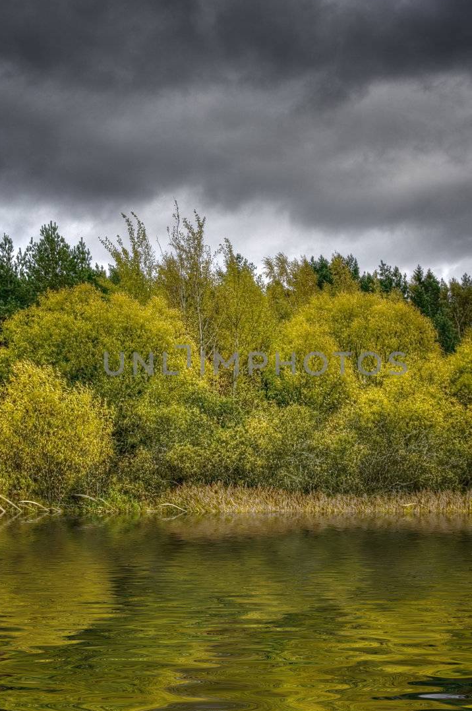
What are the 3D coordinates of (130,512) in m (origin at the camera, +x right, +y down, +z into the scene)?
(-4.79, 7.17, 41.00)

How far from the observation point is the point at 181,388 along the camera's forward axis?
50682 mm

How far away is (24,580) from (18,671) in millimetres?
8977

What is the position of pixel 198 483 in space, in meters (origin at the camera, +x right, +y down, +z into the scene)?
(-1.81, 6.21, 43.70)

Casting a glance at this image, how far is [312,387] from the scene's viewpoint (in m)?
56.3

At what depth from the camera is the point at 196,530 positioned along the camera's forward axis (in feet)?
99.8

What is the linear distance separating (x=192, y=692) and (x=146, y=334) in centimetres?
4664

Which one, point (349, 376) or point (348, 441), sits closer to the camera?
point (348, 441)

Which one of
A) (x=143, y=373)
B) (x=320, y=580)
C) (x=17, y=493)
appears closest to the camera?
(x=320, y=580)

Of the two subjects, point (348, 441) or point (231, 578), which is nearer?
point (231, 578)

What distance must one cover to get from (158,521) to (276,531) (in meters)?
8.33

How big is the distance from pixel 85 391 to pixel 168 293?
2302 centimetres

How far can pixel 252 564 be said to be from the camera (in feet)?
62.9

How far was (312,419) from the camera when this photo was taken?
46.7m

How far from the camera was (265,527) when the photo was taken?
1218 inches

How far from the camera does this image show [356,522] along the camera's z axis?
1315 inches

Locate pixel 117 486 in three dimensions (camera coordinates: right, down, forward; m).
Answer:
(-5.63, 6.20, 42.61)

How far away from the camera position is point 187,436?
45.5 meters

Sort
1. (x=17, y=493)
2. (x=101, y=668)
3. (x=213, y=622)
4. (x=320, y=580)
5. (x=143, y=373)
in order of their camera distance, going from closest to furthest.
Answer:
(x=101, y=668) < (x=213, y=622) < (x=320, y=580) < (x=17, y=493) < (x=143, y=373)

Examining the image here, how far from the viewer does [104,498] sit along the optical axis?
42276mm

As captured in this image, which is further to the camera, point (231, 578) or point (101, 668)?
point (231, 578)

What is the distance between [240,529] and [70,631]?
66.5 feet

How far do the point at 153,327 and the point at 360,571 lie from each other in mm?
36715
